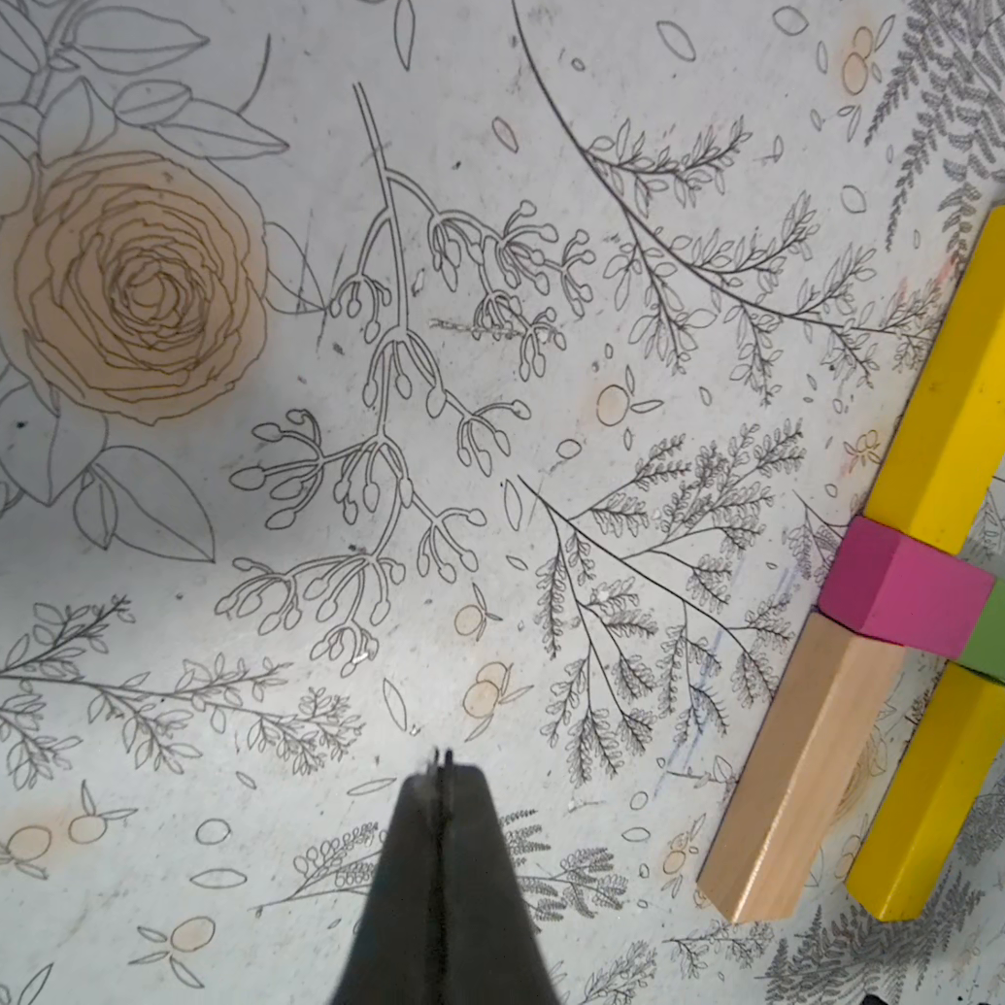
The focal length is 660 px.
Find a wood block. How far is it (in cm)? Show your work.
Location: (839, 675)
Edge pixels: (732, 921), (857, 635)
Span in pixels = √((857 − 732)² + (921 − 635)²) = 312 px
Physical span ≈ 9.1 cm
Distance = focal length × physical span / span in pixels = 660 × 9.1 / 312 = 19.2 cm
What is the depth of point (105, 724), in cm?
11.5
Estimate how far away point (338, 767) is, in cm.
13.9
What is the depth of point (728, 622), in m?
0.186
